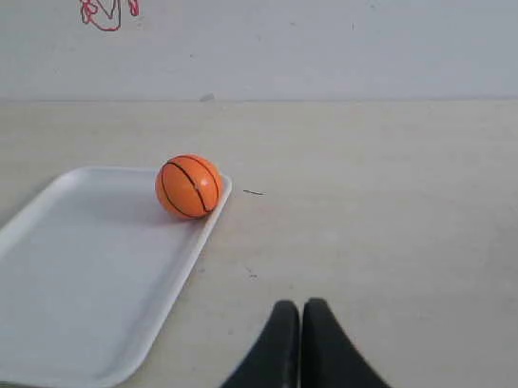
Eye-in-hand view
To reach the tray at (86, 286) in this image, which way should the orange ball at (188, 186) go vertically?
[A] down [B] up
[A] down
which direction does the orange ball at (188, 186) need to be dragged to reach the tray at (86, 286), right or left?
[A] left [B] right
[A] left
Does moving the gripper forward 430 millimeters result in the fingertips stopping short of the tray at (86, 286)?
[A] No [B] Yes
[A] No
